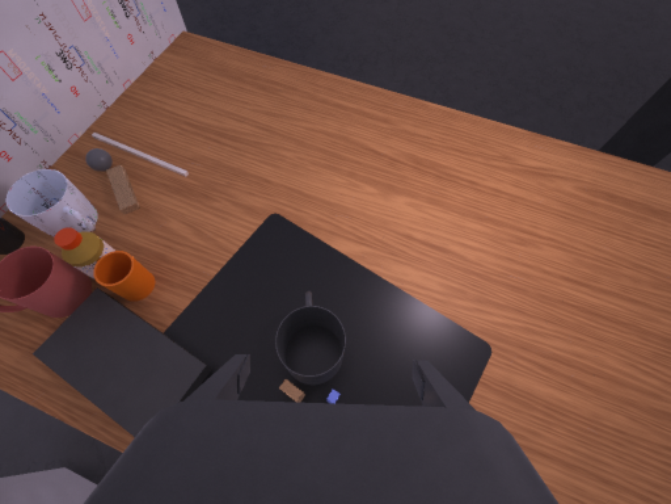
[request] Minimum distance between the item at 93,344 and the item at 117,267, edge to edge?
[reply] 9 mm
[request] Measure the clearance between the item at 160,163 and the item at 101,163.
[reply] 30 mm
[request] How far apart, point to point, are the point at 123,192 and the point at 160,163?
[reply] 90 mm
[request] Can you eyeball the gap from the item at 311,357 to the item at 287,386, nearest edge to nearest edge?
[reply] 9 mm
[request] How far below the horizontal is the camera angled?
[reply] 64 degrees
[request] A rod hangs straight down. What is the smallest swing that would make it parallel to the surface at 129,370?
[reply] 90 degrees
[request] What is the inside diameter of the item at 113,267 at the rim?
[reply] 51 mm
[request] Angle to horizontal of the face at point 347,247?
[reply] 0 degrees
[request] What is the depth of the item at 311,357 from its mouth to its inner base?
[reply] 99 mm
